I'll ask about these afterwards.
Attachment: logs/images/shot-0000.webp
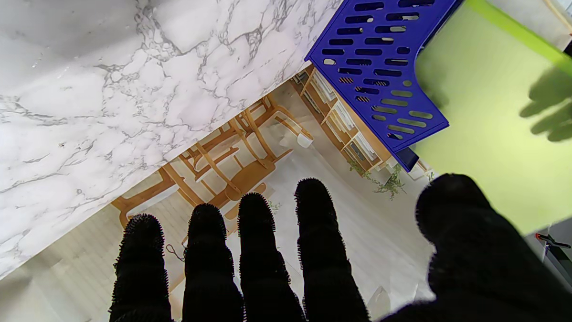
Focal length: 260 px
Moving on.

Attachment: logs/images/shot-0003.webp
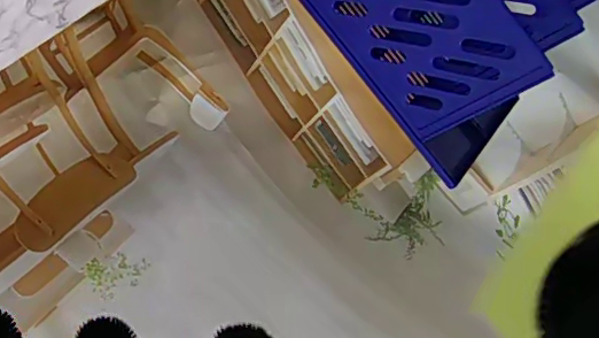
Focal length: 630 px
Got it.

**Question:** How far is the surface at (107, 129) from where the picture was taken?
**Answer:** 73.2 centimetres.

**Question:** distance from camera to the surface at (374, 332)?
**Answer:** 81.3 centimetres.

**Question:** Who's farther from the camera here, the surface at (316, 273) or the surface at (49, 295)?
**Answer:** The surface at (316, 273).

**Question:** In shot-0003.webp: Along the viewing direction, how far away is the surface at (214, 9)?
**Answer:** 85.5 centimetres.

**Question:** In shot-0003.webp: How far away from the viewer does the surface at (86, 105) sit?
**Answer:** 72.3 centimetres.

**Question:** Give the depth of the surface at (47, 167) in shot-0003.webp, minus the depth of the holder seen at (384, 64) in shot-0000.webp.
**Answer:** 23.3 centimetres.

